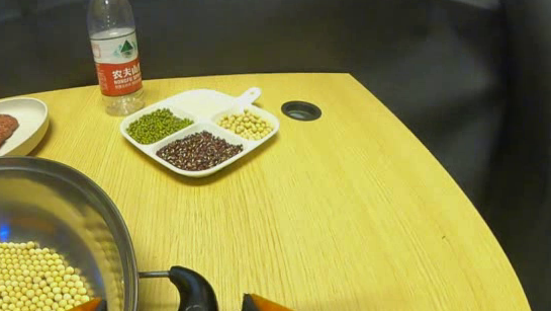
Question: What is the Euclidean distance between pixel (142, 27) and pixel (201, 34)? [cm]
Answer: Roughly 9.7 cm

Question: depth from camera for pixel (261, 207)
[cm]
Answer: Roughly 28.6 cm

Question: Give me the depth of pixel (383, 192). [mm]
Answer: Roughly 317 mm

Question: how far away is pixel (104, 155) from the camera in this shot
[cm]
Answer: Roughly 33.0 cm

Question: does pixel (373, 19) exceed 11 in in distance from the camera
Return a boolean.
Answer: True

